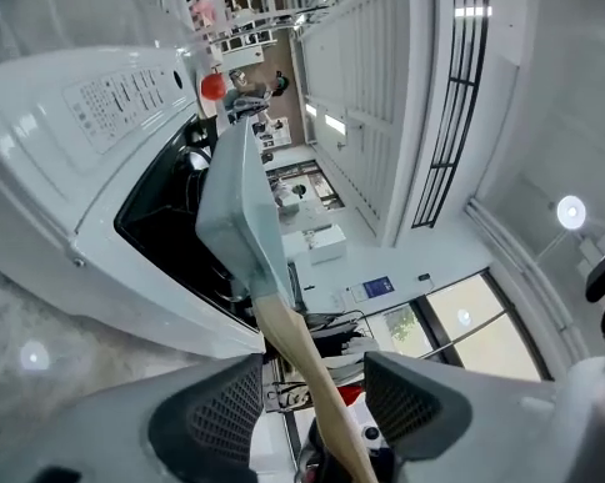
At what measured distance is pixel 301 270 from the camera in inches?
110.31

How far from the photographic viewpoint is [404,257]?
108.05 inches

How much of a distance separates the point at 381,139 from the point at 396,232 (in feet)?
4.780

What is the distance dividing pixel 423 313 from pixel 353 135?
329.8 cm

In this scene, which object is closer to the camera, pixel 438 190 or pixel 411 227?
pixel 438 190

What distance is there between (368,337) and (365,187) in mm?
2757

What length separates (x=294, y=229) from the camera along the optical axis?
2.956 meters

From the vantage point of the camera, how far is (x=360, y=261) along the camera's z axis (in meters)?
2.823

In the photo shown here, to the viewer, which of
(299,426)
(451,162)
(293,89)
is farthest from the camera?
(293,89)

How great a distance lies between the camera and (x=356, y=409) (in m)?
1.644

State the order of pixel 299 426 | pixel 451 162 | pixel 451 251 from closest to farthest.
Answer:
pixel 299 426, pixel 451 162, pixel 451 251

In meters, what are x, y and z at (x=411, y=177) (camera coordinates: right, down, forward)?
(1.338, -0.821, 2.092)

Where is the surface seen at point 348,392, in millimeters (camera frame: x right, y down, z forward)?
(448, 1540, 1531)

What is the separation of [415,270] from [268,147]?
511.1 centimetres

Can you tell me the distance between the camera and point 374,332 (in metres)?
2.238

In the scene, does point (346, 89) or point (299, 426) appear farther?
point (346, 89)

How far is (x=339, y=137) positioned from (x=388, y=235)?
213.3 centimetres

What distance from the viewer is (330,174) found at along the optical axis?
4691 millimetres

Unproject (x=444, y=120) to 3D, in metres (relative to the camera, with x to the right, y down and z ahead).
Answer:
(1.671, -1.530, 1.752)

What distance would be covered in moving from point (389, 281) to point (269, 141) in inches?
199.93

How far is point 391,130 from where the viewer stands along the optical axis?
6.042 feet

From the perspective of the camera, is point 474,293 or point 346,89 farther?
point 346,89

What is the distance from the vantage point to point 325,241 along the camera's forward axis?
2746 millimetres
